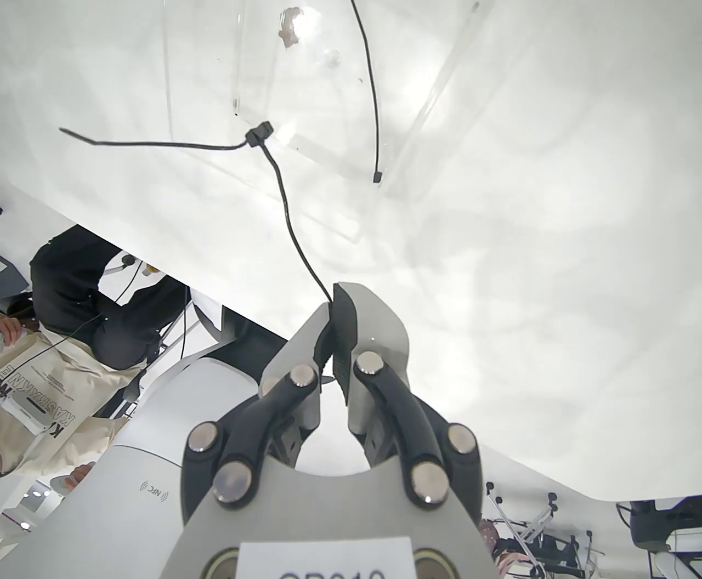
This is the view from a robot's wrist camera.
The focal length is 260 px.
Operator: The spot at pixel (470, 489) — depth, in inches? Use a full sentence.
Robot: Seen from the camera, the spot at pixel (470, 489) lies at a depth of 2.4 inches.
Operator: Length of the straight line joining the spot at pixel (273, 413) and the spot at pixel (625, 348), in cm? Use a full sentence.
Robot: The actual distance between the spot at pixel (273, 413) and the spot at pixel (625, 348) is close to 21.8 centimeters.
